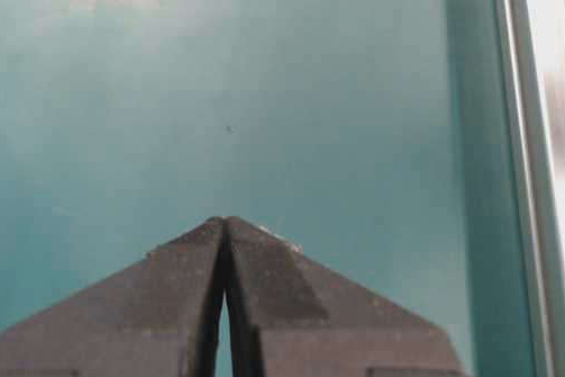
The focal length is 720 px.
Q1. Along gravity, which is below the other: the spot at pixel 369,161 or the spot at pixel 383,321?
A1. the spot at pixel 369,161

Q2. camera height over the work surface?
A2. 254 mm

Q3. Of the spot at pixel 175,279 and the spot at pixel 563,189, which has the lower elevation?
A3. the spot at pixel 563,189

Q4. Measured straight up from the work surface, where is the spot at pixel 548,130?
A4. 22 mm

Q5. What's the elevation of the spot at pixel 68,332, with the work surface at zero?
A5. 184 mm

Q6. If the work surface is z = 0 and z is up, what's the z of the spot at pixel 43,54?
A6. 0 mm

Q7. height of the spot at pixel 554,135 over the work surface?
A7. 22 mm

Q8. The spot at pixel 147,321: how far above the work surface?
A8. 183 mm

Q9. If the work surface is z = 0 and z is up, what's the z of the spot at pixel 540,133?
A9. 18 mm

